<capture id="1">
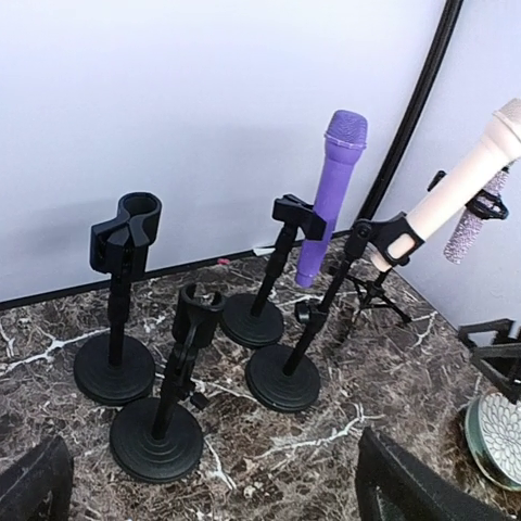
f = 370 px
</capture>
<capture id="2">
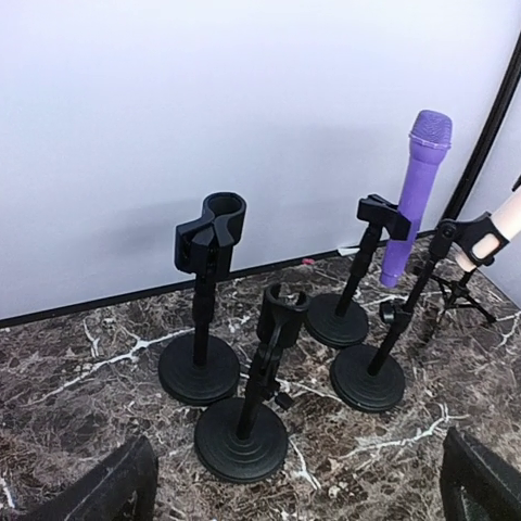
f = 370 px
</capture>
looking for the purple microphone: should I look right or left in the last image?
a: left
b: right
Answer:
b
